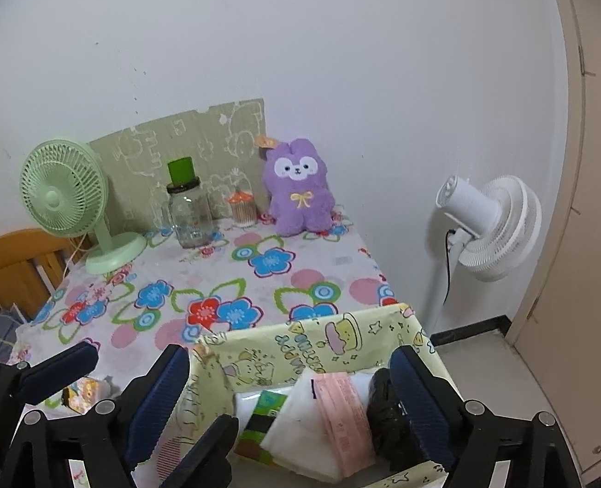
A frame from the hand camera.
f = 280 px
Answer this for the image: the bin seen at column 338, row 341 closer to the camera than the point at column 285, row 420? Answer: No.
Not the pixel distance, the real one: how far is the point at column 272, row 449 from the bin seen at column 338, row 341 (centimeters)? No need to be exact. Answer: Approx. 11cm.
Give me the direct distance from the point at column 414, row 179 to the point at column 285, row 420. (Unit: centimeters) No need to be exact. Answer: Approx. 70cm.
